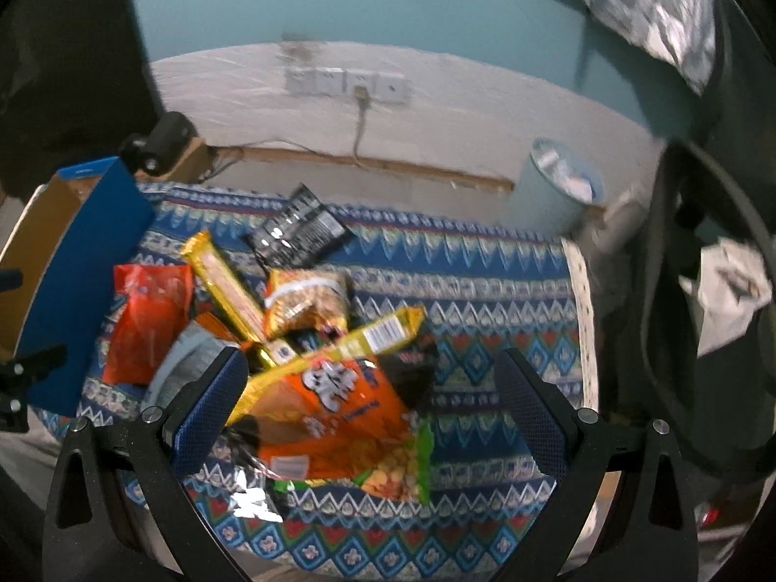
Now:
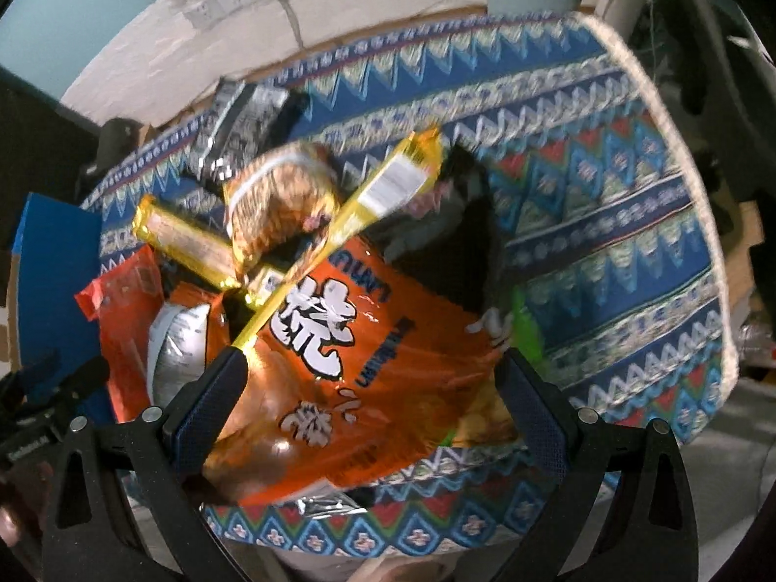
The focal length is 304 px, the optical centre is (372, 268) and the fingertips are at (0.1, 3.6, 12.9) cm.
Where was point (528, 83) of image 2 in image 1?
[499, 289]
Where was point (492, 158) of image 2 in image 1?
[450, 332]
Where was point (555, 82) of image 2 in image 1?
[517, 293]
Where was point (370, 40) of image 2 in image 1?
[411, 215]
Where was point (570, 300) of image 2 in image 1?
[463, 436]
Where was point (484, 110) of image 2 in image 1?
[459, 299]
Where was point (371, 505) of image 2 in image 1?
[284, 518]
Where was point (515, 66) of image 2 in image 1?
[498, 273]
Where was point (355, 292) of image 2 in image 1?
[360, 379]
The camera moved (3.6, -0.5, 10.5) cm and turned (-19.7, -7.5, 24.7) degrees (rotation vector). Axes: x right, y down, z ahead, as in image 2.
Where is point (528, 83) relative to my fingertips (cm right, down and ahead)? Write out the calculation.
In image 1: (499, 289)
Lens distortion: too large to triangulate
Estimated depth ≈ 18.8 cm
Right of the camera ≈ 12.6 cm
Down from the camera ≈ -14.9 cm
From the fingertips = (right, down, depth) - fingertips = (12.6, -14.9, 18.8) - (0.1, 3.6, 12.9) = (12.5, -18.5, 5.9) cm
Would closing now pinch that exact spot? no
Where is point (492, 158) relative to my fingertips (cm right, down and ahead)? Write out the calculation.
In image 1: (450, 332)
Lens distortion: too large to triangulate
Estimated depth ≈ 19.5 cm
Right of the camera ≈ 8.6 cm
Down from the camera ≈ -7.9 cm
From the fingertips = (right, down, depth) - fingertips = (8.6, -7.9, 19.5) - (0.1, 3.6, 12.9) = (8.5, -11.5, 6.6) cm
Would closing now pinch that exact spot? no
